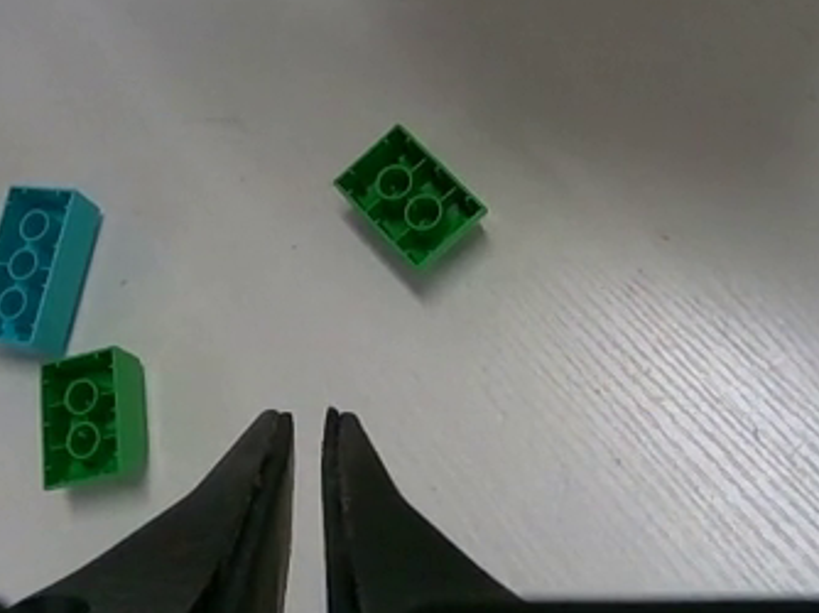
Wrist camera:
Estimate the width of the green lego at (400, 185): is it above 1.3 centimeters? Yes or no?
Answer:
Yes.
Which direction, right or left, would a robot push the green lego at (400, 185) to get it to the small teal brick at (35, 275)?
Answer:
Left.
